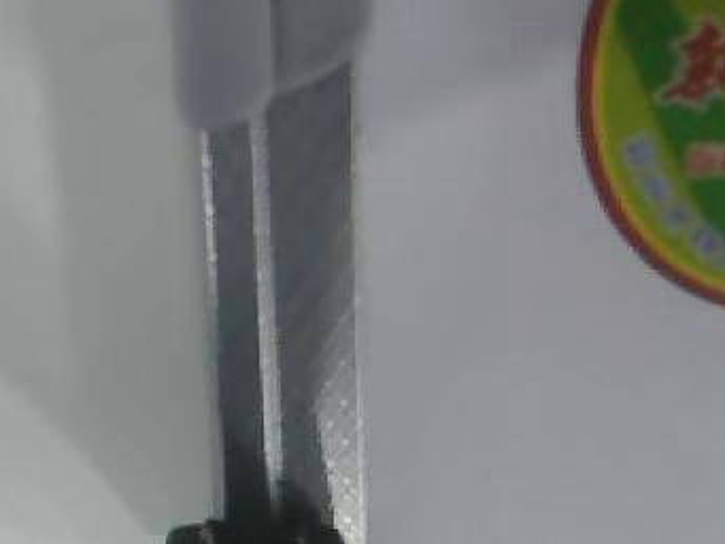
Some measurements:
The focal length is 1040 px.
Along the viewing direction, how far away is the spot at (417, 219)? In m, please. Tell me briefly.
Answer:
Close to 0.111 m.
Tell me how far it is between the spot at (232, 434) and the spot at (215, 24). In m, please. Tell me briefly.
Answer:
The distance is about 0.044 m.
In this photo, does the spot at (83, 315) lie less than 0.078 m from the point the shot was taken from?
Answer:
no
In this picture, how far from the camera is the spot at (324, 392)? In m, please. Tell me briefly.
Answer:
Its depth is about 0.114 m.
